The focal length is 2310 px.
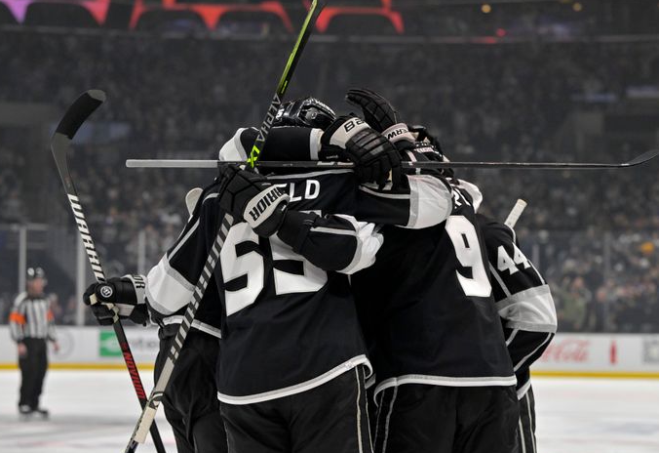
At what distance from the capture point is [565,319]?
1181 inches

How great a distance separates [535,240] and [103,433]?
555 inches

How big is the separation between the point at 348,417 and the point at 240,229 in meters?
0.56

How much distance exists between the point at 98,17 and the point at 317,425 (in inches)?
1548

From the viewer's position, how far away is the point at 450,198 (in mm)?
5549

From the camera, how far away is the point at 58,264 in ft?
96.6

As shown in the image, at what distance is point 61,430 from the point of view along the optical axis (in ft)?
54.7

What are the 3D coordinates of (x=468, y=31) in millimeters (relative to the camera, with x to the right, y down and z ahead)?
(2627, -3678, 43719)

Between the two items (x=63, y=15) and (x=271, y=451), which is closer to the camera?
(x=271, y=451)

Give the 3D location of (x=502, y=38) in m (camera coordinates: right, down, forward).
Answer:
(3.24, -3.52, 43.31)

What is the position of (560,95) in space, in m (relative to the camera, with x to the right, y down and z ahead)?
(4.16, -2.37, 41.74)

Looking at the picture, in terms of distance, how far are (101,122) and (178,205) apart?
438 centimetres

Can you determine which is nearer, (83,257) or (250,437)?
(250,437)

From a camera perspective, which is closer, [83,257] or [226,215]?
[226,215]

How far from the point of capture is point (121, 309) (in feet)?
21.0

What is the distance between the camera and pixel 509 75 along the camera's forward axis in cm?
4287

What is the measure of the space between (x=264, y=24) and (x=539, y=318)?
1499 inches

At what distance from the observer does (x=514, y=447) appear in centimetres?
574

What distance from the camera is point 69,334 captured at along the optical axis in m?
29.4

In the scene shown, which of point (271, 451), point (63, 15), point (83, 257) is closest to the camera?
point (271, 451)

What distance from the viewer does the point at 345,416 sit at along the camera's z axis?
199 inches

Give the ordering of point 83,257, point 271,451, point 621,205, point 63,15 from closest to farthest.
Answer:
point 271,451, point 83,257, point 621,205, point 63,15

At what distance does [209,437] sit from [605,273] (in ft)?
80.3
